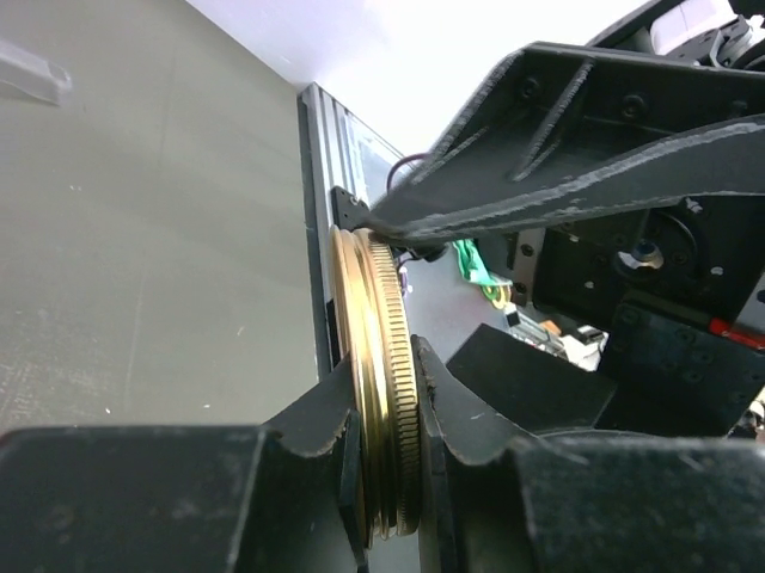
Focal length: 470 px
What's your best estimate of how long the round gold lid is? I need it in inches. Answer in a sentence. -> The real-world length of the round gold lid comes to approximately 2.7 in.
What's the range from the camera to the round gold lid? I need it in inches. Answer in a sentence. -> The round gold lid appears at a camera distance of 3.6 in.
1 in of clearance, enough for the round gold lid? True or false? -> True
